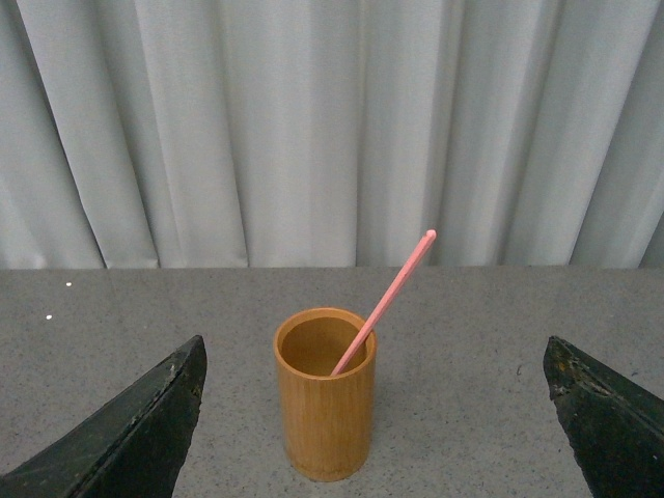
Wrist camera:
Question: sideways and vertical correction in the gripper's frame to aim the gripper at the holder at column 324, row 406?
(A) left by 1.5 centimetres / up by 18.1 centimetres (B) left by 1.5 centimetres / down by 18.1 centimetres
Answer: B

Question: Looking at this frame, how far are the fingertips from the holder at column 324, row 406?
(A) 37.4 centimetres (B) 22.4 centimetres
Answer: B

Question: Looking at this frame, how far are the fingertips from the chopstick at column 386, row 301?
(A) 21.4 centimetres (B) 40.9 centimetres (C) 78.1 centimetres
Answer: A

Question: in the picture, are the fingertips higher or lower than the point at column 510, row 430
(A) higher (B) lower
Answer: A

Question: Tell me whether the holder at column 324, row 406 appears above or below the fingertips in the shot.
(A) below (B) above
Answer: A

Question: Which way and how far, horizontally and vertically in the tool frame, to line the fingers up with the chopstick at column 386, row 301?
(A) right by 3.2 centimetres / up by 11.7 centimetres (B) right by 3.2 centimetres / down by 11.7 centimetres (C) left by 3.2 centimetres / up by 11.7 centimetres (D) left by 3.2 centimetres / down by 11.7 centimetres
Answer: B

